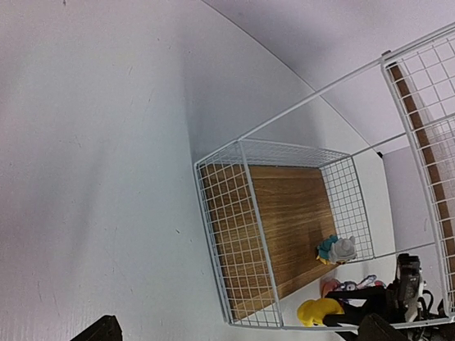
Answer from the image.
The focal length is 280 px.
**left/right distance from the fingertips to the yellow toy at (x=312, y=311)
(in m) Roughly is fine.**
0.09 m to the right.

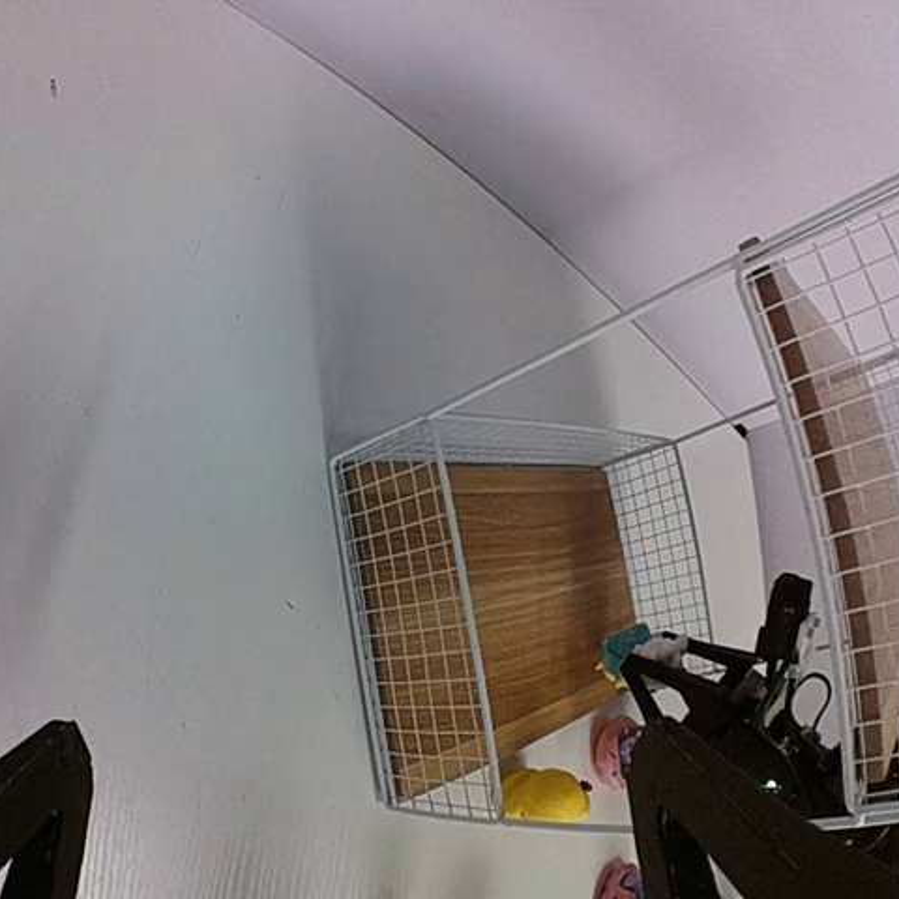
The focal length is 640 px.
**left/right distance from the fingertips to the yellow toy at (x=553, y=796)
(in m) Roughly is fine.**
0.12 m to the right.

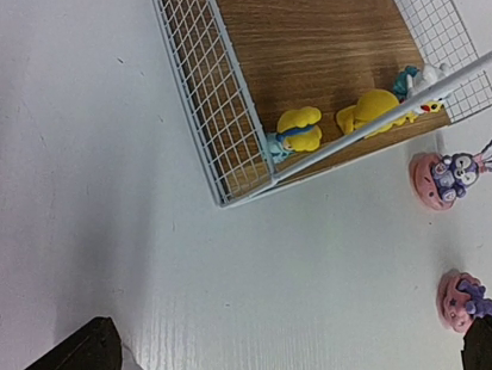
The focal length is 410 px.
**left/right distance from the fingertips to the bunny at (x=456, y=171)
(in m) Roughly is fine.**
0.16 m to the right.

